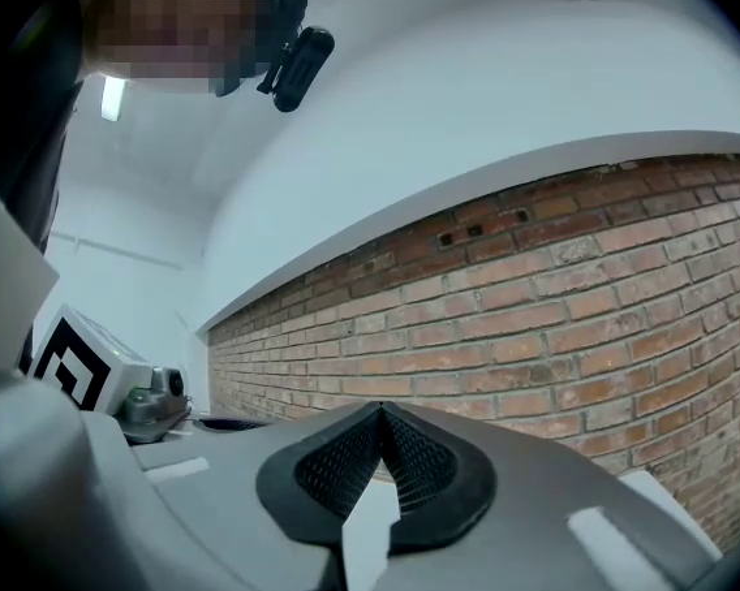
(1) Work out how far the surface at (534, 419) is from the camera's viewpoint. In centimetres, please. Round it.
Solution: The camera is 27 centimetres from the surface at (534, 419).
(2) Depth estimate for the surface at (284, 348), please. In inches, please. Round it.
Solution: I'd estimate 30 inches.
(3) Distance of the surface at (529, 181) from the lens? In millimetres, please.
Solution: It's 349 millimetres away.
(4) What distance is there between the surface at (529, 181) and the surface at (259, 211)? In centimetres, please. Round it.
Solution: Roughly 108 centimetres in a straight line.
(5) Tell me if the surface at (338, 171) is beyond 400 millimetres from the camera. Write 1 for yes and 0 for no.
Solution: 1
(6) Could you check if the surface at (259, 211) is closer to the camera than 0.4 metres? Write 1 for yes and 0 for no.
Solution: 0
